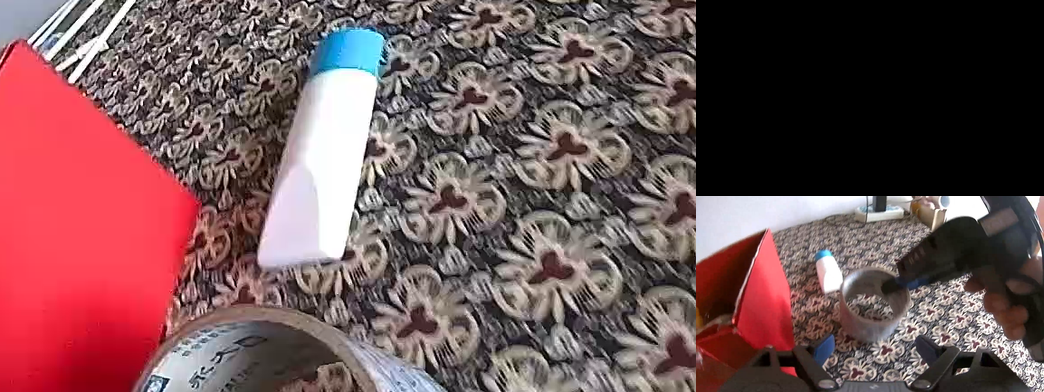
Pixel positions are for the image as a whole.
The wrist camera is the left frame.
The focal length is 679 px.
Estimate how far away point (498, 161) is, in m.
0.250
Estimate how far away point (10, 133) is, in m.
0.225
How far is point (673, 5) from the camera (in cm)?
25.0
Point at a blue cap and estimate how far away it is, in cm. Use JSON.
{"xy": [348, 52], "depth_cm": 29.7}
